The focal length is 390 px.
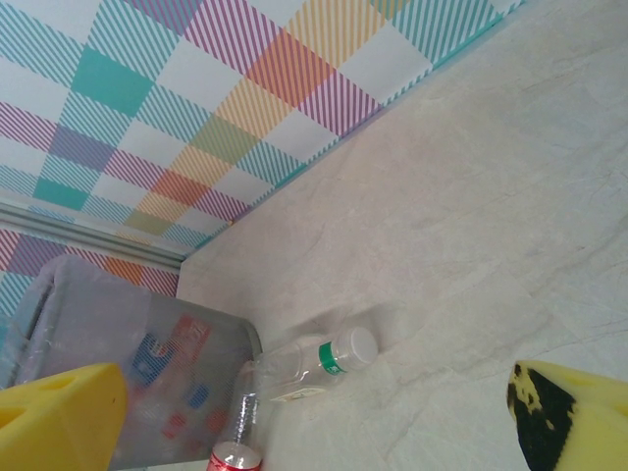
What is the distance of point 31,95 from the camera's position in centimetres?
54.2

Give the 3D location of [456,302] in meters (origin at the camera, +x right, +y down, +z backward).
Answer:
(0.136, 0.061, -0.355)

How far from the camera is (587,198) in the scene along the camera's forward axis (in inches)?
11.64

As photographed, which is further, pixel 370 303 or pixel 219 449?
pixel 219 449

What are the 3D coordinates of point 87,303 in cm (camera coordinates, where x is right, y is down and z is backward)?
(-24.7, 7.5, -42.7)

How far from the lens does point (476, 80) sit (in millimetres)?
416

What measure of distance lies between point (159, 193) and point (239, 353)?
0.379 m

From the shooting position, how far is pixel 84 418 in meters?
0.078

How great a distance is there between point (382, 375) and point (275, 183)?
43.0 centimetres

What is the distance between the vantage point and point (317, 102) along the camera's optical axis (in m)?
0.550

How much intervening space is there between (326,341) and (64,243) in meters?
0.729

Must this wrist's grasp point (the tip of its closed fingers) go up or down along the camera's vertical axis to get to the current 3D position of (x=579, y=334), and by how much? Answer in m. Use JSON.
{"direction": "down", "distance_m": 0.034}

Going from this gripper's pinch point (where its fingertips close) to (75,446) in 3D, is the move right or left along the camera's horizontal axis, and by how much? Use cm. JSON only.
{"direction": "left", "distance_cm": 4.8}

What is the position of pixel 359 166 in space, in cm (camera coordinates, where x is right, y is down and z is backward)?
(6.9, -9.7, -52.9)

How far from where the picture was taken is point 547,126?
1.110 ft

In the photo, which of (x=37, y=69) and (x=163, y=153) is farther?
(x=163, y=153)

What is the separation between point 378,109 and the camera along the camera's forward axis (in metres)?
0.557

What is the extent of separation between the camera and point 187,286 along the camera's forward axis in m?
0.891

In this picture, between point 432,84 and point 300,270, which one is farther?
point 300,270

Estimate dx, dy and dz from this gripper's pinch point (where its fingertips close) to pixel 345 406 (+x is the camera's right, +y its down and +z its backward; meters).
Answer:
(0.038, 0.150, -0.325)

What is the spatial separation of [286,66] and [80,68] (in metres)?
0.270

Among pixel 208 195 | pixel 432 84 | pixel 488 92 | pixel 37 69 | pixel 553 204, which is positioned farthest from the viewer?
pixel 208 195

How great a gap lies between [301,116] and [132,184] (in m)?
0.370

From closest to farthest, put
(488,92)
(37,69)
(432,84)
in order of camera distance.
(488,92), (432,84), (37,69)

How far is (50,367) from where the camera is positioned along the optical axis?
0.371 metres

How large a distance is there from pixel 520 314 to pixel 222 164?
1.719 feet

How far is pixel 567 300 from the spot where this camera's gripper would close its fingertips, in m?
0.271
